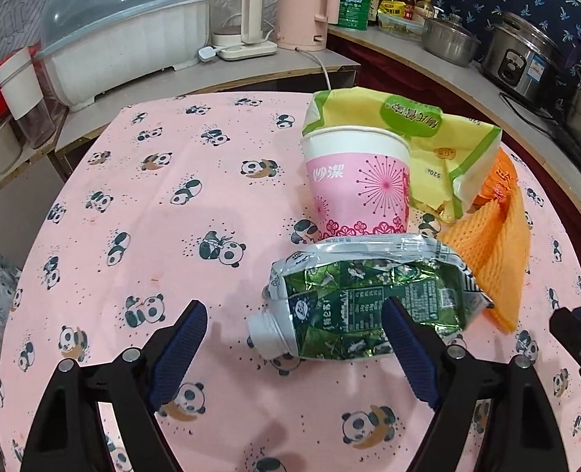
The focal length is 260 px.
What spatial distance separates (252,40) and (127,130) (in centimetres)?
38.4

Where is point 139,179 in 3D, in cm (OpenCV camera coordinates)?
(-15.7, -5.8, 23.1)

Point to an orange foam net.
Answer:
(497, 259)

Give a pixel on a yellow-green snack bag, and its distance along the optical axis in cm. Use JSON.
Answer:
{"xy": [438, 145], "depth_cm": 18.1}

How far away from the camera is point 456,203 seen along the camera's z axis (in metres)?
0.187

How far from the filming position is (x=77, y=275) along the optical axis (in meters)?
0.167

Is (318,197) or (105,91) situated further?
(105,91)

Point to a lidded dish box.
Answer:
(123, 36)

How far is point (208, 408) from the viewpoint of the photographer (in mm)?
125

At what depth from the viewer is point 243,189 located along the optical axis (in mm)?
224

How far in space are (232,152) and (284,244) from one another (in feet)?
0.409

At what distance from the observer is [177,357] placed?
0.081 m

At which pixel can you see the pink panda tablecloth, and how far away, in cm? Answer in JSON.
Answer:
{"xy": [165, 217], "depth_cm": 20.4}

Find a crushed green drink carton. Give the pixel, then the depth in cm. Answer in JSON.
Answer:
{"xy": [367, 300], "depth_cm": 13.9}

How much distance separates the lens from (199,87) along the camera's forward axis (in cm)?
39.7

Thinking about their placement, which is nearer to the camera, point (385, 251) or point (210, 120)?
point (385, 251)

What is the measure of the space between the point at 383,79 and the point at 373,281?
0.642 meters

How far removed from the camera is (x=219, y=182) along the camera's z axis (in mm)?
229

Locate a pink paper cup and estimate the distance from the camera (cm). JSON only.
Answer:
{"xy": [358, 183], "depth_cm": 15.8}

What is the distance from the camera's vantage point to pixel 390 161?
162mm

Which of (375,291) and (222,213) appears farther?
(222,213)

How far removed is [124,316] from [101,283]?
39 millimetres

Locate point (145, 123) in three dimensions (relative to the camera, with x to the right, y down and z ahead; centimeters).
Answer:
(-20.4, -15.5, 29.5)
